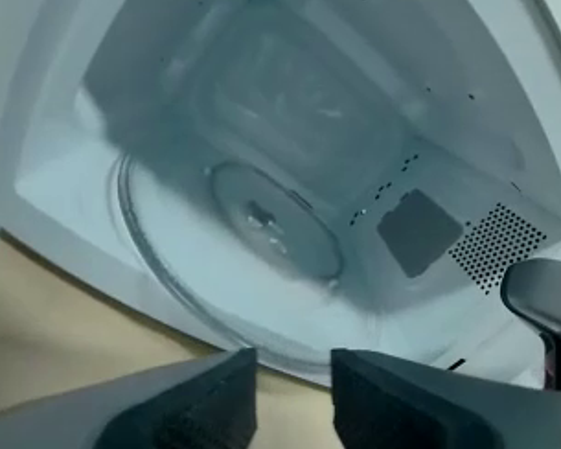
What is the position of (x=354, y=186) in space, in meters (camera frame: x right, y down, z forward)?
(0.106, -0.054, 0.387)

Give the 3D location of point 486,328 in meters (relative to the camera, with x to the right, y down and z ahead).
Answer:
(0.155, 0.080, 0.173)

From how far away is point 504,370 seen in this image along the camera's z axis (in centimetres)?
16.9

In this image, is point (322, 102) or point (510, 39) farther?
point (322, 102)

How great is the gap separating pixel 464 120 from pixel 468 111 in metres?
0.025

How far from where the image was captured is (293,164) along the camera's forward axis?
376 millimetres

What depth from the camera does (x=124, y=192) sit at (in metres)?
0.157

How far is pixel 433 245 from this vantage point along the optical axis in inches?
9.66

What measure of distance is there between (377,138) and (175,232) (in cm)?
29.4

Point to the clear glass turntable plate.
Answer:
(260, 234)

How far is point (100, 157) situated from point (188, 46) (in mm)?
174

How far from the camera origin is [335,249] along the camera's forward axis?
33.5cm

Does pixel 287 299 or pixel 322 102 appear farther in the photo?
pixel 322 102

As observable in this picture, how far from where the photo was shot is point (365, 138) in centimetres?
35.1

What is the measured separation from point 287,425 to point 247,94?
0.342 metres

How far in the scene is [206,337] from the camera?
15.0 cm

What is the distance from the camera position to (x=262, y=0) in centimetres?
26.3

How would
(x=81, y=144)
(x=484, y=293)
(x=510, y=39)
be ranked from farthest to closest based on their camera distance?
(x=484, y=293) > (x=81, y=144) > (x=510, y=39)
